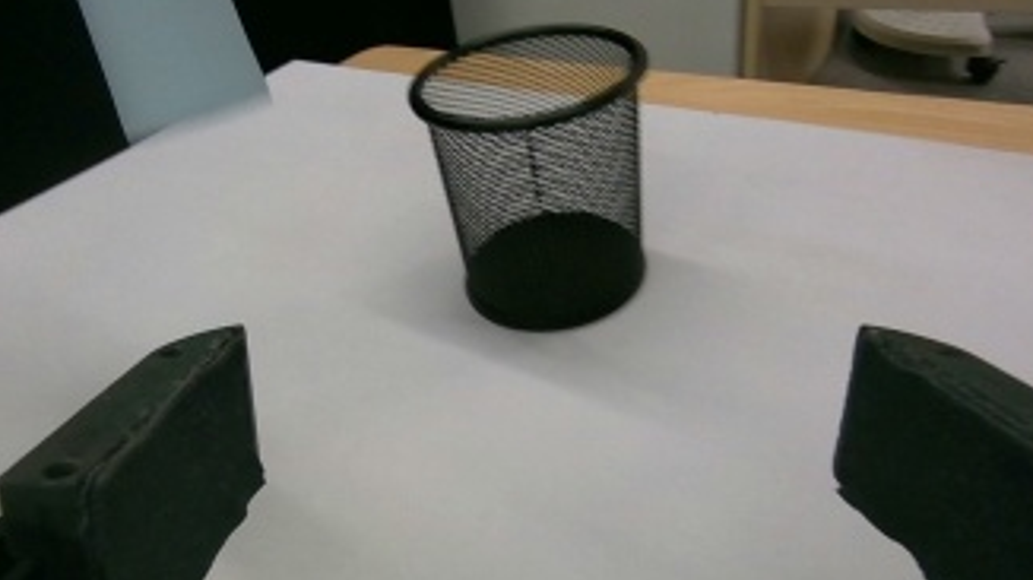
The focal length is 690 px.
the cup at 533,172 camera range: 241 mm.
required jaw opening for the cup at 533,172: 78 mm.
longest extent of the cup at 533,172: 126 mm.
